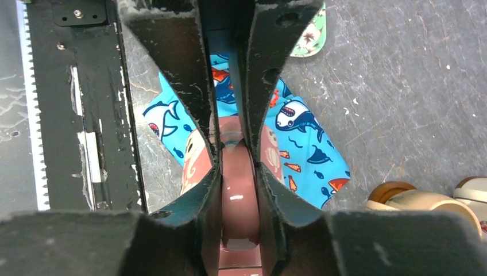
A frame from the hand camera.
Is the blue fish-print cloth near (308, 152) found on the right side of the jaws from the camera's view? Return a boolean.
True
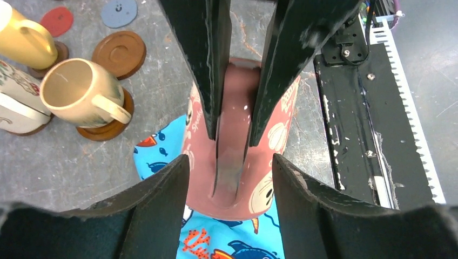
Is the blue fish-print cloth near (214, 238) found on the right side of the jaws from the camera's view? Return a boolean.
False
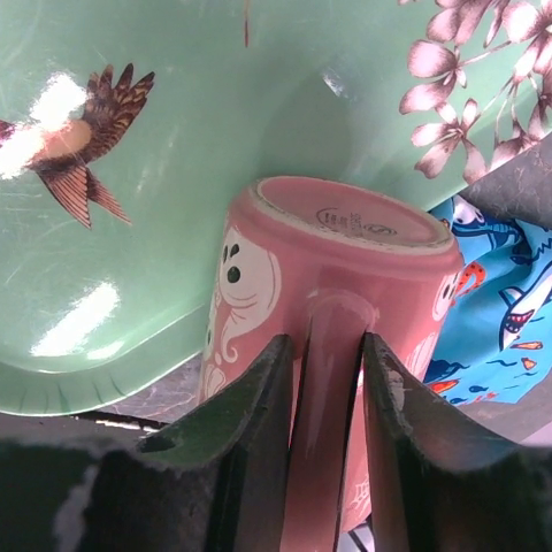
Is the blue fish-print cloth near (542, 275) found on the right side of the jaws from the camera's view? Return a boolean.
True
